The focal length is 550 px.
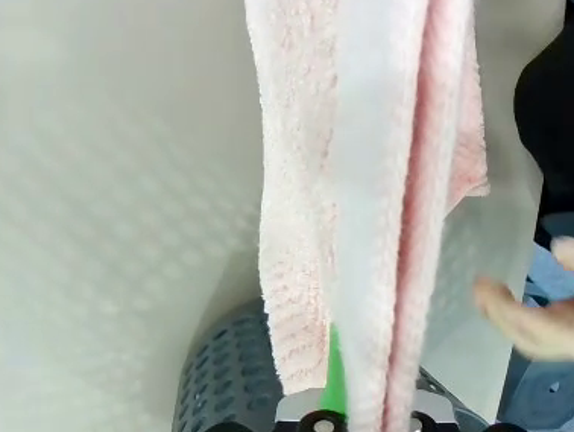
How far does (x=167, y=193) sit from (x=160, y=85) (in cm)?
8.5

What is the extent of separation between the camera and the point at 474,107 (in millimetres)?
450

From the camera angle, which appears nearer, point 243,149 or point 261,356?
point 261,356

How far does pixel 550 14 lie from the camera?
446 millimetres

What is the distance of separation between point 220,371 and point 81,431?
0.215 m

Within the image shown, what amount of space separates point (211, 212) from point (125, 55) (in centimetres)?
14.2

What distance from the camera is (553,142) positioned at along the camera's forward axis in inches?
17.75

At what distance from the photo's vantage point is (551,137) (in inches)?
17.74

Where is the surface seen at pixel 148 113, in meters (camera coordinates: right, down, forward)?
(-0.108, -0.078, 0.411)

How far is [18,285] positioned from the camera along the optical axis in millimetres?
431

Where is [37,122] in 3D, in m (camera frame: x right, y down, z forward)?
(-0.196, -0.071, 0.397)

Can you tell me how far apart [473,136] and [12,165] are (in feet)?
1.262

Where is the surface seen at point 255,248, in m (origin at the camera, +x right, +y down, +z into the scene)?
(-0.026, 0.027, 0.460)

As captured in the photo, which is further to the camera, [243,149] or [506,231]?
[506,231]

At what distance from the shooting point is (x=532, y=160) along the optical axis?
0.488 meters

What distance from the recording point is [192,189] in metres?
0.436

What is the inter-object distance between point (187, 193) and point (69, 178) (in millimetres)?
97

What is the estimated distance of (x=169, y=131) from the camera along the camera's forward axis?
16.50 inches

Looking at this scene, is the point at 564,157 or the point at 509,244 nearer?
the point at 564,157

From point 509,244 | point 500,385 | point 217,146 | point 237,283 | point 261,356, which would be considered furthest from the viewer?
point 500,385

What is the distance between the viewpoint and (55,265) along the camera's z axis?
433mm

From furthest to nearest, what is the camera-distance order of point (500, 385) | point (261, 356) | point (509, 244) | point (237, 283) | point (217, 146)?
point (500, 385) > point (509, 244) > point (237, 283) > point (217, 146) > point (261, 356)

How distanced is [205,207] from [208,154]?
0.143 ft
